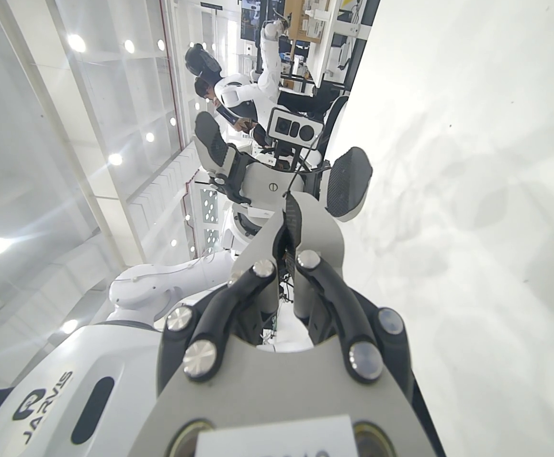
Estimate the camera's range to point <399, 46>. approximately 275 millimeters
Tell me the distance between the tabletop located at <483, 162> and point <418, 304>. approximately 142 millimeters
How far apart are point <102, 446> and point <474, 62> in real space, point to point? approximately 594 millimeters
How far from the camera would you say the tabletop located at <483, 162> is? approximately 155 millimeters
